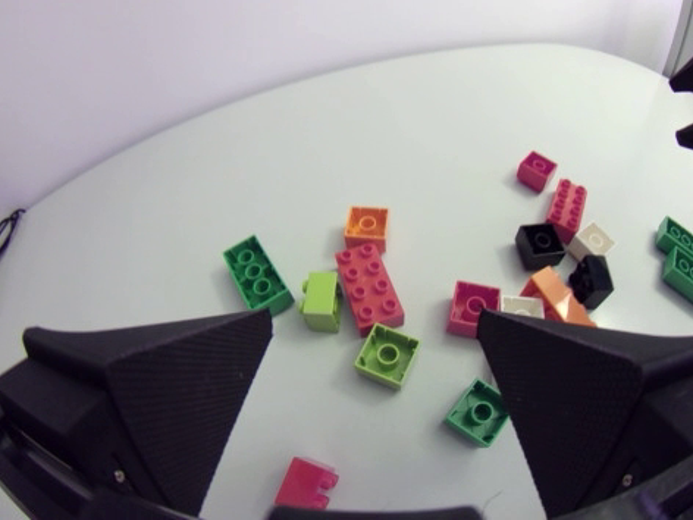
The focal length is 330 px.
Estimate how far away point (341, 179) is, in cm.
32.6
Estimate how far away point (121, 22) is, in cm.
29.6
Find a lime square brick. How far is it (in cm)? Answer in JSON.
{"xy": [389, 350], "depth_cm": 19.8}
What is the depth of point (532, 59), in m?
0.527
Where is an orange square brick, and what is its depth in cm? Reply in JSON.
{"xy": [366, 225], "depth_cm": 26.6}
